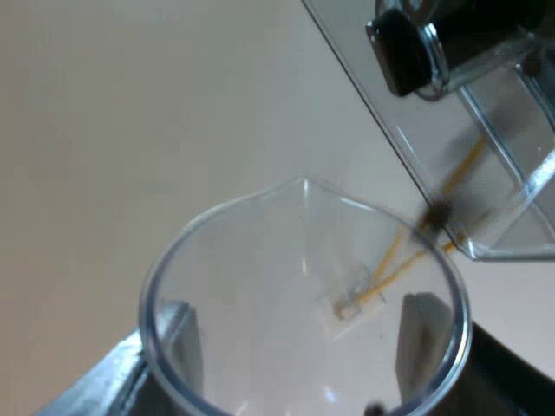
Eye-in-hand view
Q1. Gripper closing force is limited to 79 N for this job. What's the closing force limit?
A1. 79 N

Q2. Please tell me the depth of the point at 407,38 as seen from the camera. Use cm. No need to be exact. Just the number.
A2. 14

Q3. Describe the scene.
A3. A clear, round-rimmed piece with a pointed edge fills the lower part of the view, in front of a plain pale surface. Behind it are two thin yellowish strips and a small dark blurry patch. At the upper right is a clear panel or tray with dark, shiny parts over it.

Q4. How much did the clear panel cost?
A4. Can't tell from the photo

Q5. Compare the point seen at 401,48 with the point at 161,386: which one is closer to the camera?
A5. point at 161,386

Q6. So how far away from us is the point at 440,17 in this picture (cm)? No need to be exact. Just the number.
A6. 13

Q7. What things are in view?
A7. Clear rounded piece, yellowish strips, clear panel, dark shiny parts

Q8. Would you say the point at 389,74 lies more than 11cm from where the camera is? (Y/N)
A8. Y

